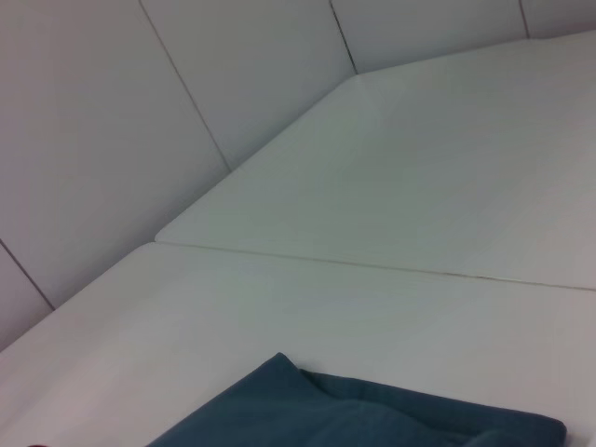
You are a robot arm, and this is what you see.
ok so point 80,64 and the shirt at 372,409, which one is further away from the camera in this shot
Point 80,64.
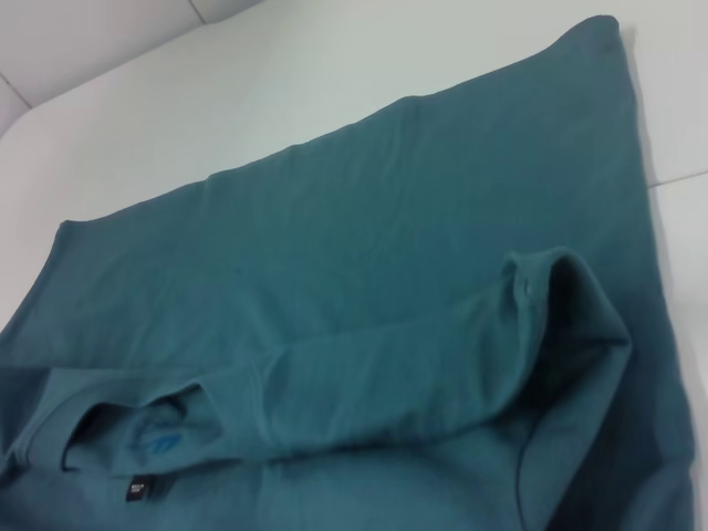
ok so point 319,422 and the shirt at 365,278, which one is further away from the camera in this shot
The shirt at 365,278.
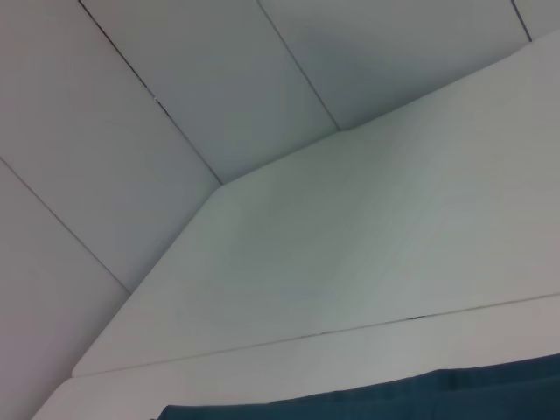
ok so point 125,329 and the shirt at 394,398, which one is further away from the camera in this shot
Point 125,329.
